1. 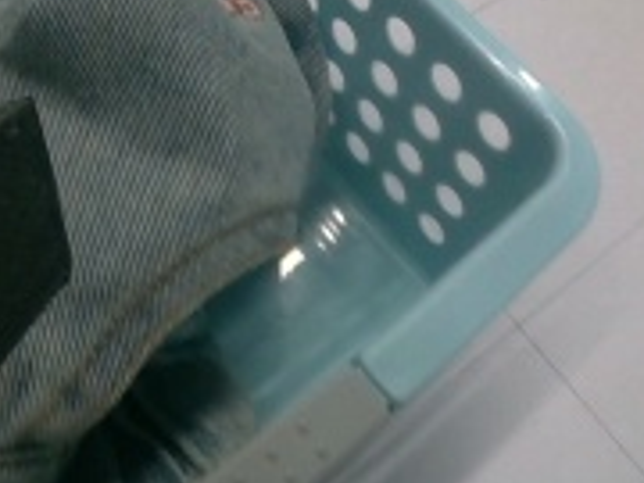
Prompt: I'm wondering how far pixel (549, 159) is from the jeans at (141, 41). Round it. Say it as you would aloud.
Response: three inches

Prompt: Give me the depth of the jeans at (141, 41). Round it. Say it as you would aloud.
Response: five inches

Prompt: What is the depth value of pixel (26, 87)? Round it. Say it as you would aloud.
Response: five inches

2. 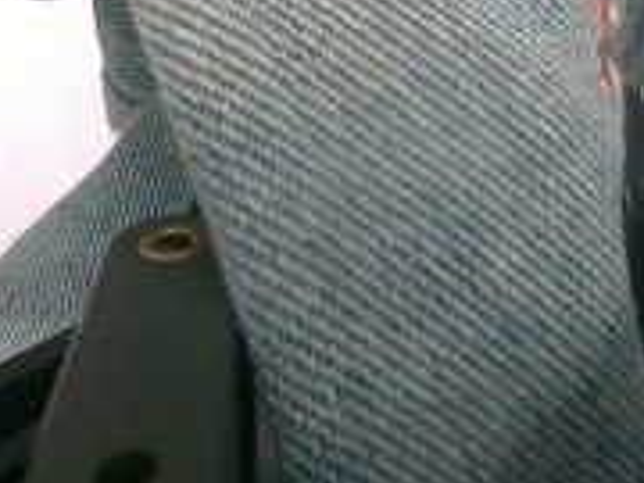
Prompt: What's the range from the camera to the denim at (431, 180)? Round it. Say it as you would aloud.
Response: three inches

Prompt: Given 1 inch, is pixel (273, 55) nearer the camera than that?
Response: no

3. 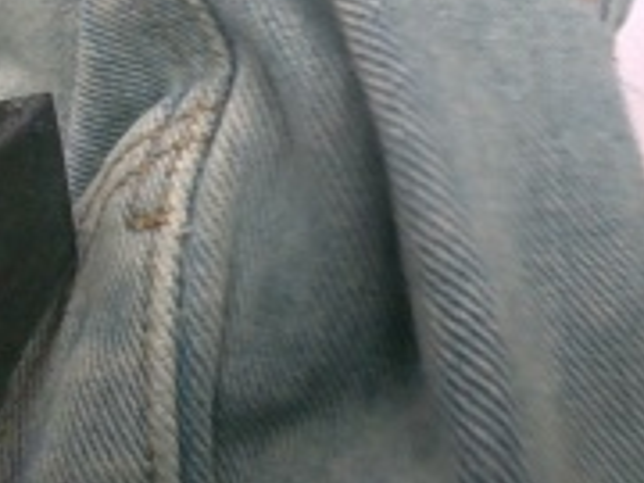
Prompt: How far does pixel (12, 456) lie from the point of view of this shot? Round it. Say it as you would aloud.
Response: three inches

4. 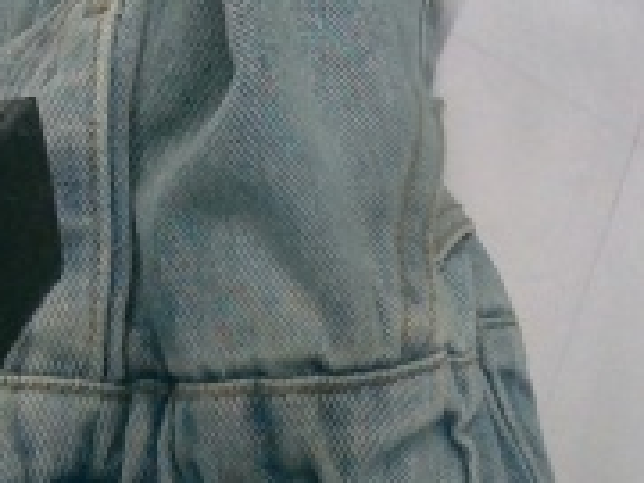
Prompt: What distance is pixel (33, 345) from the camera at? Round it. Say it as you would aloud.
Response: five inches

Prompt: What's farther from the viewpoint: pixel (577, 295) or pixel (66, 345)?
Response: pixel (577, 295)

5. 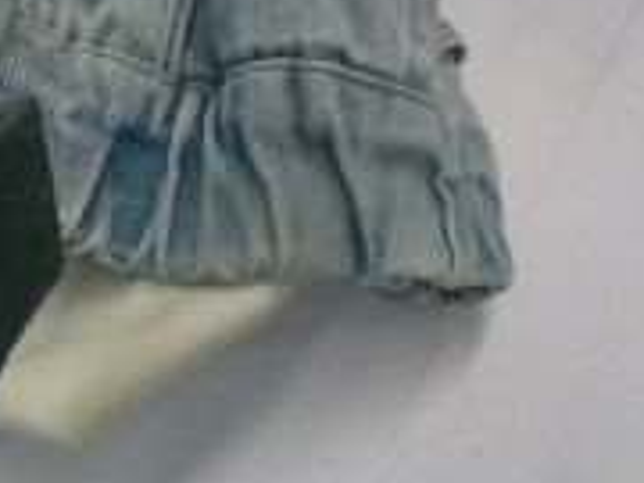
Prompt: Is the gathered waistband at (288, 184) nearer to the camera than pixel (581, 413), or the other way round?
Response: the gathered waistband at (288, 184)

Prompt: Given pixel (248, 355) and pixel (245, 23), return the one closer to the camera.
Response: pixel (245, 23)

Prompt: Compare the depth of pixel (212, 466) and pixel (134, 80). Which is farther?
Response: pixel (212, 466)

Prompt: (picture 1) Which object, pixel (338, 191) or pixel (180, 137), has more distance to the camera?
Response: pixel (338, 191)

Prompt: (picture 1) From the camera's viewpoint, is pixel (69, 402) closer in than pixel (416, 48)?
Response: yes

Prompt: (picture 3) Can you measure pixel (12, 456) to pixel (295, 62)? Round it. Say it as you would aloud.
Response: two inches

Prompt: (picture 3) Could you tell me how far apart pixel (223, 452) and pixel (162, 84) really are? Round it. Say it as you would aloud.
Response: two inches

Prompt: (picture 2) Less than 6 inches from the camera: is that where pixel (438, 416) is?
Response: yes

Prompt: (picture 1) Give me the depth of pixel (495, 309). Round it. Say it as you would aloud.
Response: five inches

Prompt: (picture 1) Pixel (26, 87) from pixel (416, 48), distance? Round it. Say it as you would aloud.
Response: three inches

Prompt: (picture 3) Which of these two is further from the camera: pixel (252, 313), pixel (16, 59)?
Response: pixel (16, 59)

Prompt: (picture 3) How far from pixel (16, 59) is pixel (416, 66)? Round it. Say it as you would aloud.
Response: three inches

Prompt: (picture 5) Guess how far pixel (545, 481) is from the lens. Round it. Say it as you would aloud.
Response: nine inches

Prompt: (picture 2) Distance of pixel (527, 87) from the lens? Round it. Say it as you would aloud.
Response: three inches

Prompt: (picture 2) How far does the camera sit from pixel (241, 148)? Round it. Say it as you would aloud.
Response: three inches

